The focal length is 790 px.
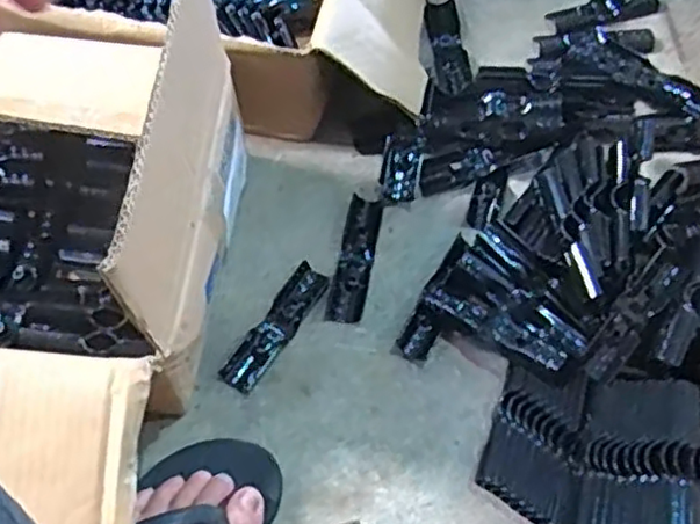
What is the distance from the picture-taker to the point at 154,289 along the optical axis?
1.716 ft

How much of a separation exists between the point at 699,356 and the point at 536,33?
416 millimetres

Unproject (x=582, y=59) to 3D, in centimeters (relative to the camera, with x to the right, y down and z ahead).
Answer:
(24.1, -21.1, 81.6)

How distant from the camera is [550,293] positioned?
687 millimetres

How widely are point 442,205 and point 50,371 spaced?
391 millimetres

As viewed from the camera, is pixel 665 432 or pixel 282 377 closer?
pixel 665 432

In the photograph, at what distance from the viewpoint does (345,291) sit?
2.347ft

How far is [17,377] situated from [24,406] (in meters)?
0.020

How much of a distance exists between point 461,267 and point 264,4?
1.004 ft

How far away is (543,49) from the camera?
852 mm

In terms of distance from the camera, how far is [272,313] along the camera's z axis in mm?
706

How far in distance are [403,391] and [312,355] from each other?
3.34 inches

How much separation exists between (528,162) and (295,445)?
0.358 metres

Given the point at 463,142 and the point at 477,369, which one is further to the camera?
the point at 463,142

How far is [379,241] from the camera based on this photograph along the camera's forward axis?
74.3 centimetres

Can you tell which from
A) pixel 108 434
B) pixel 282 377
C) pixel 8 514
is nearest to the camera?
pixel 8 514

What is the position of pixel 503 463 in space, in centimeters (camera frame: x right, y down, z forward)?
(12.1, 16.0, 62.2)

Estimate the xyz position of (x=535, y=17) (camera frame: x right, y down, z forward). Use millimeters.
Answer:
(208, -274, 881)

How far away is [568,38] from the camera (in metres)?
0.855

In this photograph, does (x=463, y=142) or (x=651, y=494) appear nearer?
(x=651, y=494)

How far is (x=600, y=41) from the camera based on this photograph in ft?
2.727

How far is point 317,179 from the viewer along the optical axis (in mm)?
783

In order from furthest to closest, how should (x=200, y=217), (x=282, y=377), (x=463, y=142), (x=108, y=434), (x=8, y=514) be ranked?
(x=463, y=142), (x=282, y=377), (x=200, y=217), (x=108, y=434), (x=8, y=514)
